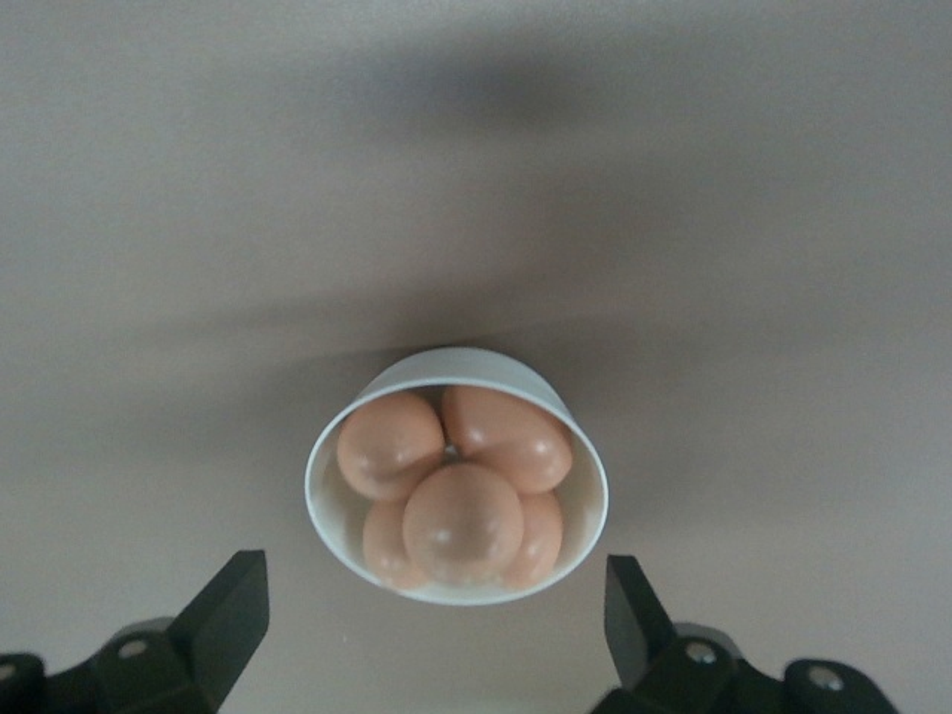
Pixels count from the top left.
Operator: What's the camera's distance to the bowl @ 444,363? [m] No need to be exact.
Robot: 0.23
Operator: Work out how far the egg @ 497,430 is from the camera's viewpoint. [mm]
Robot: 216
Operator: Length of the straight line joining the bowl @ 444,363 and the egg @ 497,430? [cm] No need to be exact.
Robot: 3
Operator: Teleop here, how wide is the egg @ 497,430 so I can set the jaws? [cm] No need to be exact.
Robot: 3
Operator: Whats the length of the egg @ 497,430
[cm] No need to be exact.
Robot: 6
